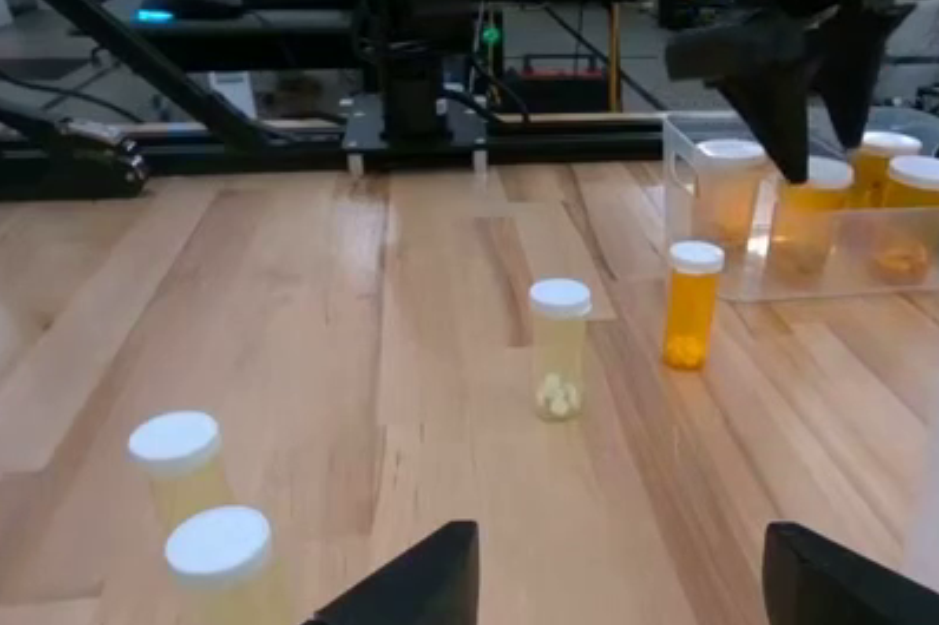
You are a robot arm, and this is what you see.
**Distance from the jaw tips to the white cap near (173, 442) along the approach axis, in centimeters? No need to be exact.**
13

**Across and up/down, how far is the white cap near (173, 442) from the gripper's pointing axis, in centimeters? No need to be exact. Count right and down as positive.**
[-13, 4]

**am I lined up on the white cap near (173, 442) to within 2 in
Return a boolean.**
false

